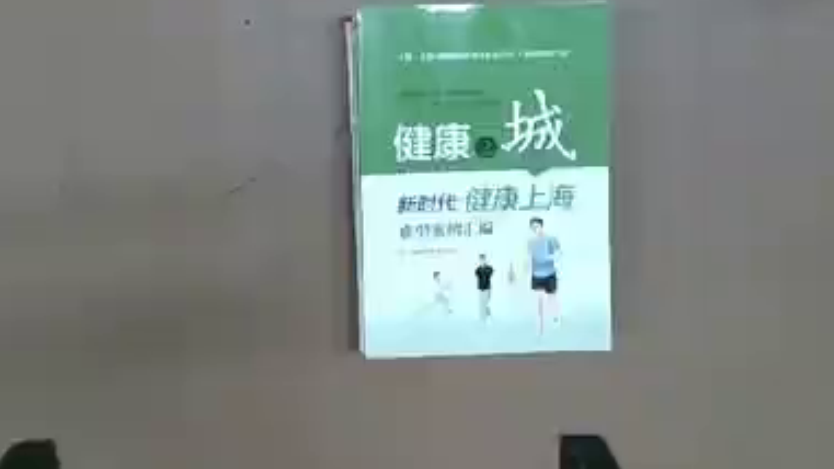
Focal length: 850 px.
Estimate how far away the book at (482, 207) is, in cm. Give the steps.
Actual size ≈ 23.7 cm
Opposite edges: (477, 5), (487, 354)
Size in the image = √((487 - 477)² + (354 - 5)²) = 349 px
Depth = focal length · actual size / size in the image = 850 · 23.7 / 349 = 57.7 cm
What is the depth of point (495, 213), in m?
0.577
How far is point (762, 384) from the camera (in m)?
0.647
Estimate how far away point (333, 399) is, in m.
0.624
